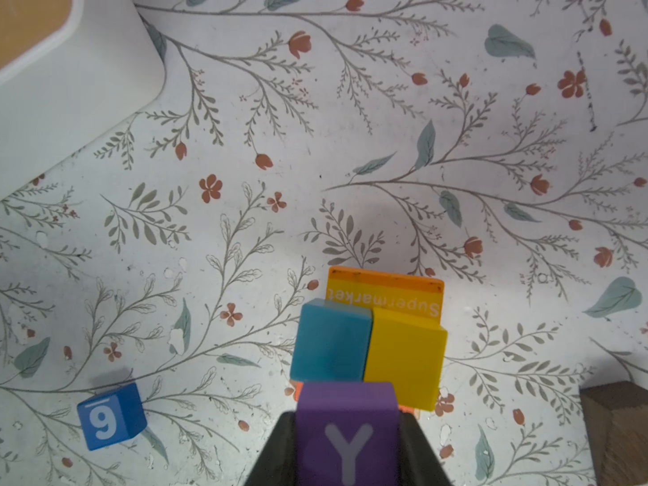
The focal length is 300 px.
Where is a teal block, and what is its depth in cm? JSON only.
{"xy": [334, 325], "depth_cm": 11.8}
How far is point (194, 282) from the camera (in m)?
0.199
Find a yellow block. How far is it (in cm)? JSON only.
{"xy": [406, 342], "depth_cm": 11.6}
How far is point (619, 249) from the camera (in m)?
0.181
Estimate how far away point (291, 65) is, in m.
0.194
